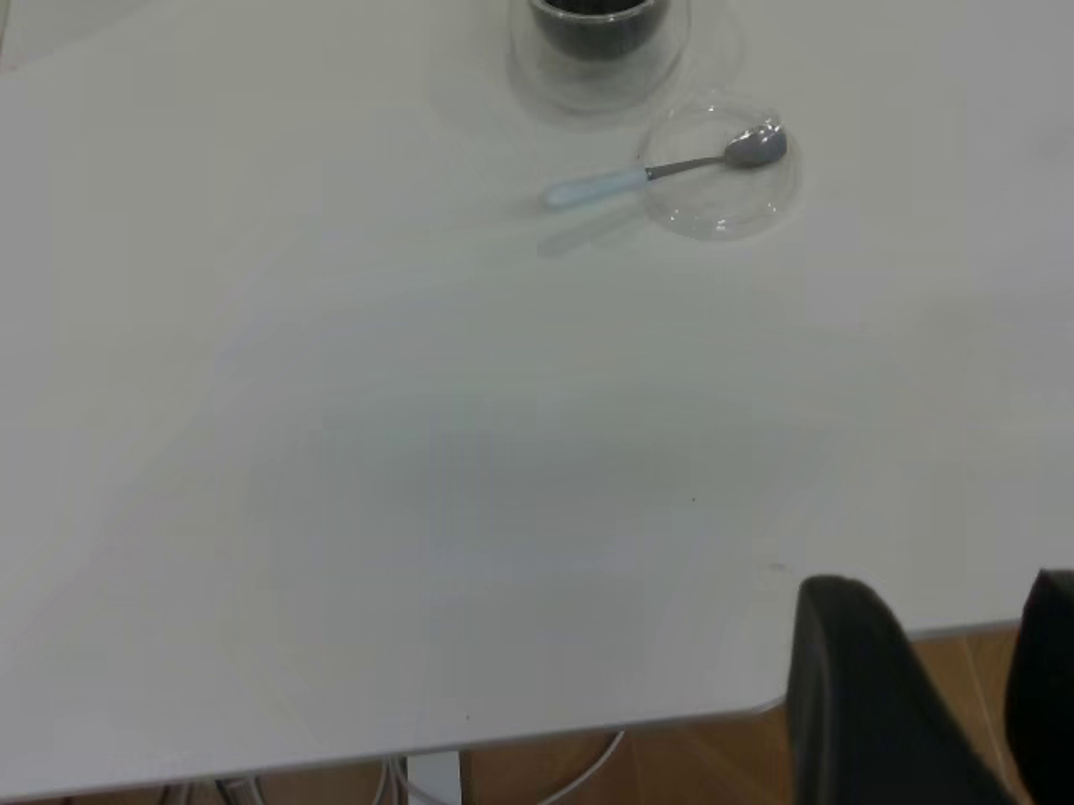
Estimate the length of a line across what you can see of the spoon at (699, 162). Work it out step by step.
True span ~ 13.3 cm
Endpoints: (552, 207), (786, 137)
Span in the image = sqrt((786 - 552)**2 + (207 - 137)**2) = 244 px
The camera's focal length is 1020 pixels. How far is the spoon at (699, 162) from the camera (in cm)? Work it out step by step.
Distance from the camera = focal length * true span / span in the image = 1020 * 13.3 / 244 = 55.6 cm
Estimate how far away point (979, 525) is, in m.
0.463
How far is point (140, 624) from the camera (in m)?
0.478
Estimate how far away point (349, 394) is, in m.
0.520
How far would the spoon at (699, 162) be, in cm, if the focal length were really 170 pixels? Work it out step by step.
Distance from the camera = focal length * true span / span in the image = 170 * 13.3 / 244 = 9.3 cm
